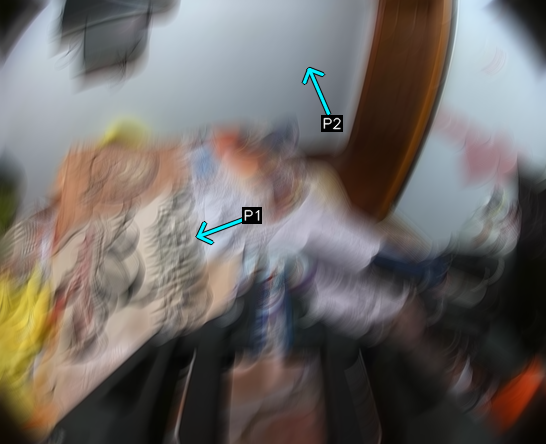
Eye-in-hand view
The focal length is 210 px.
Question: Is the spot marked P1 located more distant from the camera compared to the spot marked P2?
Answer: no

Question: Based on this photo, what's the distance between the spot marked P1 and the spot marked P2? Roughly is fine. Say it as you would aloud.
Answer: one hundred sixty-eight centimetres

